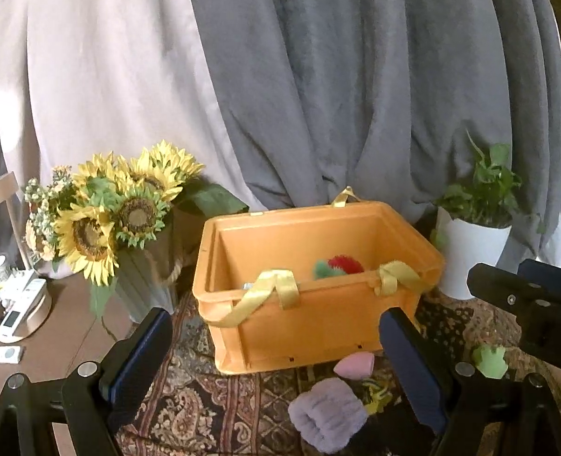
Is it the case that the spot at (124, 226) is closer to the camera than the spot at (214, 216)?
Yep
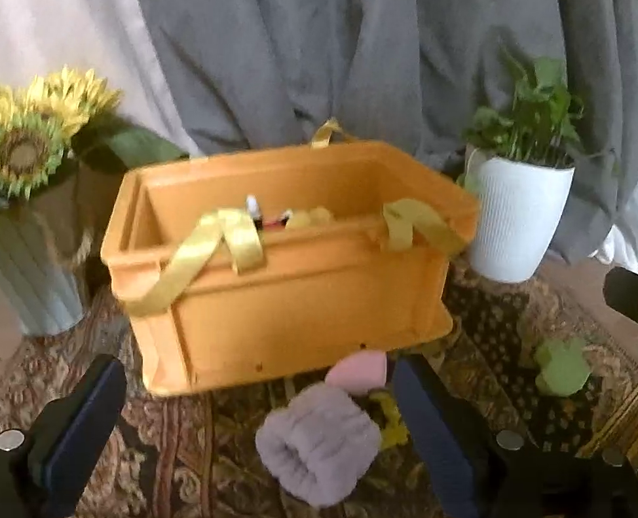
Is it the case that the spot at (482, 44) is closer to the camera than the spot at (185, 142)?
Yep
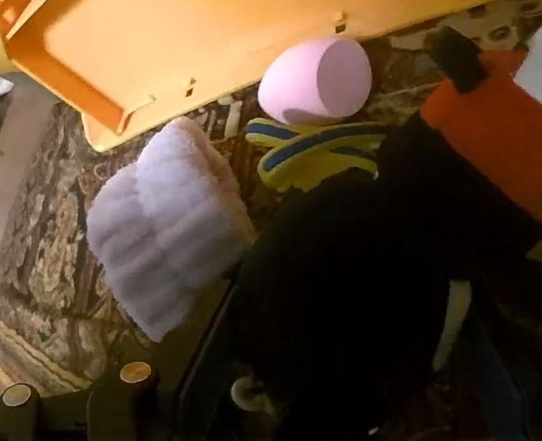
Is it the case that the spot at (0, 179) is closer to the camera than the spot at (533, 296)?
Nope
